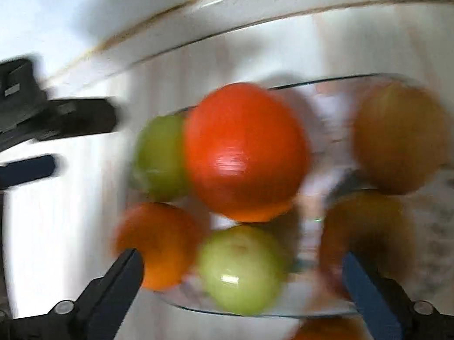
Operator: How wide is the bright orange at (245, 143) from the gripper's point of view?
1. 13 cm
2. 7 cm
Robot: 2. 7 cm
Operator: In the actual world, the bright orange at (245, 143) is how far from the patterned fruit plate at (444, 210)?
1. 32 cm
2. 15 cm
3. 7 cm
Robot: 2. 15 cm
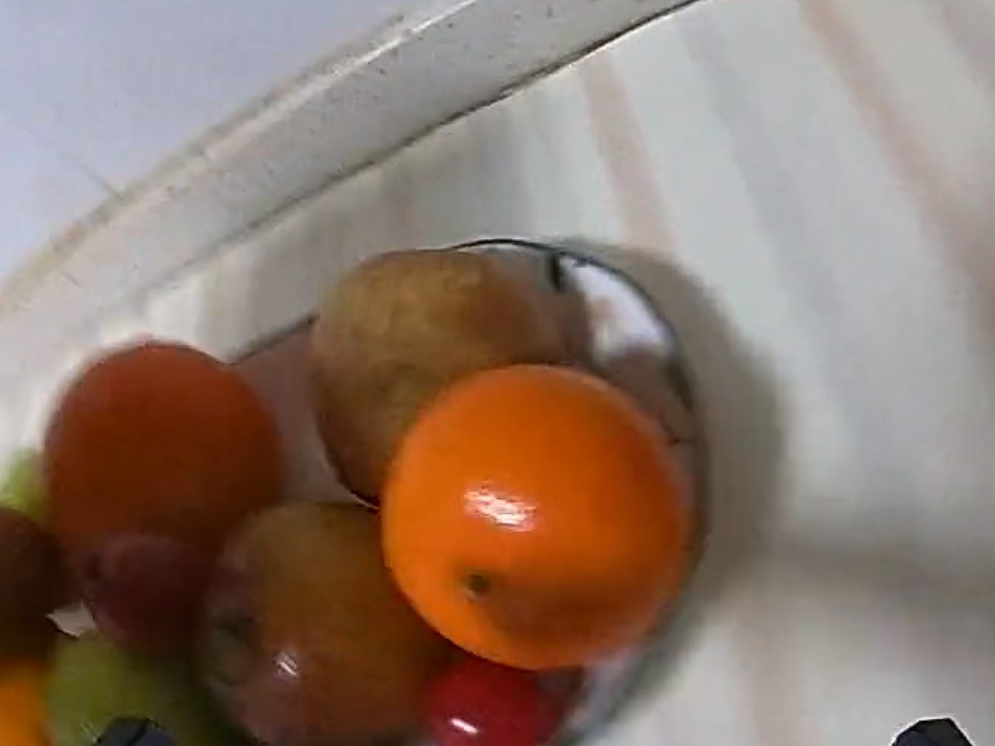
Operator: In the actual world, the bright orange at (539, 516) is how far from the patterned fruit plate at (614, 328)?
1. 8 cm
2. 4 cm
Robot: 1. 8 cm
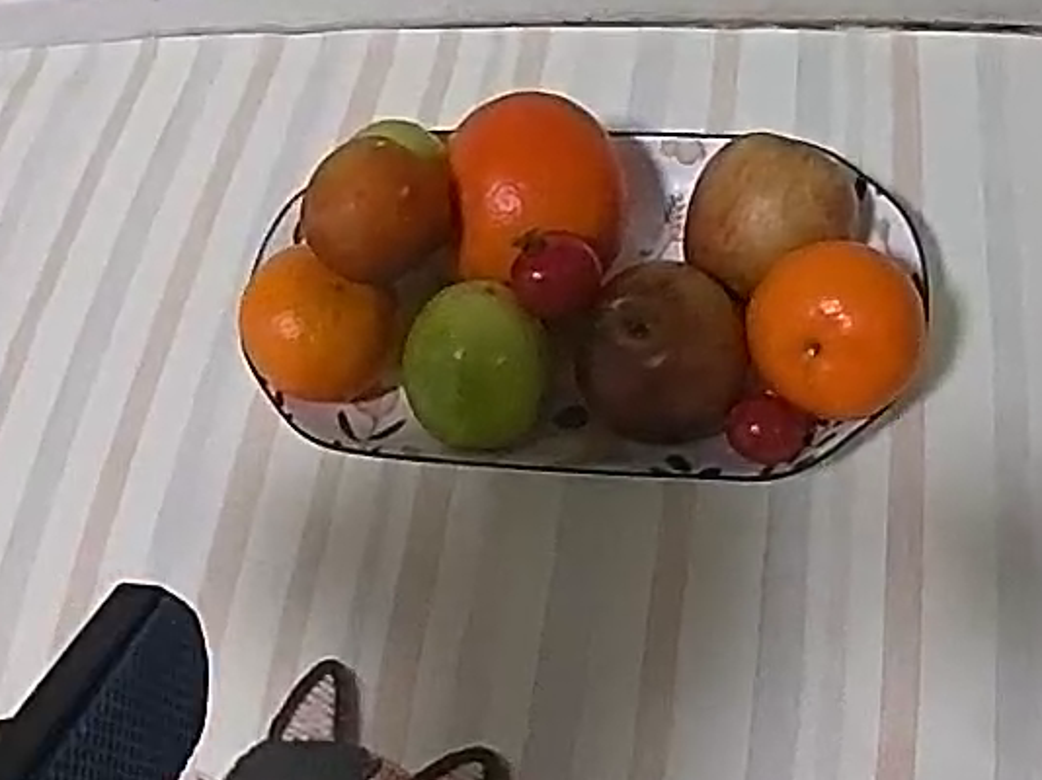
Operator: In the actual world, the patterned fruit plate at (666, 158) is how far from the bright orange at (840, 326)?
1. 7 cm
2. 57 cm
3. 14 cm
4. 29 cm
Robot: 3. 14 cm
